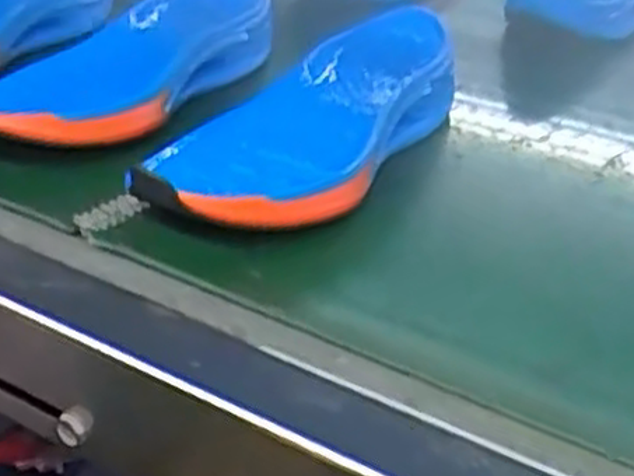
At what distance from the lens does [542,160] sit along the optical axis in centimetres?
54.7

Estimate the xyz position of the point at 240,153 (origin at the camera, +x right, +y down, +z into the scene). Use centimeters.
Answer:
(-4.0, -4.4, 51.5)

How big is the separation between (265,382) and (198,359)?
0.030 metres

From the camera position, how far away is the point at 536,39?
2.228ft

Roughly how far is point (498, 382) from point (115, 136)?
0.259m

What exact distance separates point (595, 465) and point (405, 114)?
23.9cm

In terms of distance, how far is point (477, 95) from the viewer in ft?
2.073

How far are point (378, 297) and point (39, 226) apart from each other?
0.559 feet

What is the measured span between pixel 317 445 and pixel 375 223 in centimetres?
16.3

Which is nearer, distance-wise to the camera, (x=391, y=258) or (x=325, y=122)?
(x=391, y=258)

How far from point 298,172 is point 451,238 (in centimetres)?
8.5

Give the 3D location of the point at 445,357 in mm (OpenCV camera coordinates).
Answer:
(53, 49, 409)

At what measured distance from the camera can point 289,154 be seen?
52.2cm

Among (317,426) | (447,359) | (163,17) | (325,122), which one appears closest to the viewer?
(317,426)

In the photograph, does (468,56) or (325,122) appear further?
(468,56)

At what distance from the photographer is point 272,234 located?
470 millimetres

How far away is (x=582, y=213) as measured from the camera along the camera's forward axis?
1.674 ft

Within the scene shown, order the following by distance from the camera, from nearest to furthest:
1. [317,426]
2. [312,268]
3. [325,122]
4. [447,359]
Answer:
[317,426]
[447,359]
[312,268]
[325,122]

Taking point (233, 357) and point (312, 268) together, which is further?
point (312, 268)

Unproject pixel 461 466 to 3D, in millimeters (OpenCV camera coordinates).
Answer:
(51, 81, 352)

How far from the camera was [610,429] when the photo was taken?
375 mm

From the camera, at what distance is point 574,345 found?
416 mm

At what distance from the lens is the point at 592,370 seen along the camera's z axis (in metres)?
0.399
